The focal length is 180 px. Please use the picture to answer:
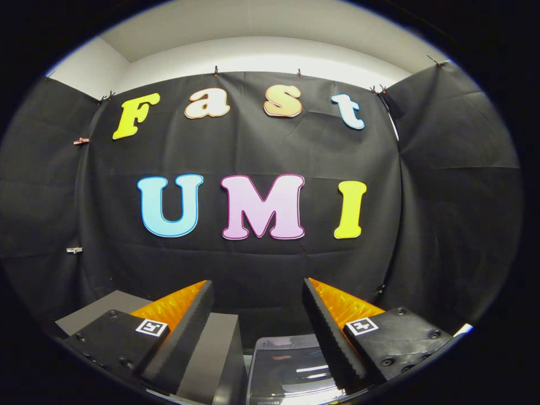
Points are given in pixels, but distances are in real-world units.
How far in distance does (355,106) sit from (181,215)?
1123 millimetres

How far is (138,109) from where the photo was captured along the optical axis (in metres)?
0.67

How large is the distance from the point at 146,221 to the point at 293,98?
38.91 inches

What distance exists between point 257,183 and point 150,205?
49.7 cm

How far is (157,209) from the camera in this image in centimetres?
69.1

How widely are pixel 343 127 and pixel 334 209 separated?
483 millimetres

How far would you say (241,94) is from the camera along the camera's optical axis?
2.389ft

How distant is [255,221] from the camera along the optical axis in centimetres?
74.1

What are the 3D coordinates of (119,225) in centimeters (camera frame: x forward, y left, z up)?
(65.9, 74.4, -12.8)

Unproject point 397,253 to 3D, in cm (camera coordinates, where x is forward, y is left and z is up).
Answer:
(79.7, -73.0, -32.9)

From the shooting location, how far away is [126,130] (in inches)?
26.17

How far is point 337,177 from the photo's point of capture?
786 mm

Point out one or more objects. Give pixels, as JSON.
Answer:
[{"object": "grey box-like block", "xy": [219, 354]}, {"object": "washing machine", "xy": [289, 365]}]

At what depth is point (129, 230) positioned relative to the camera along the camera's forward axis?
2.187ft

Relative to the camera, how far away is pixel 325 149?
782 millimetres
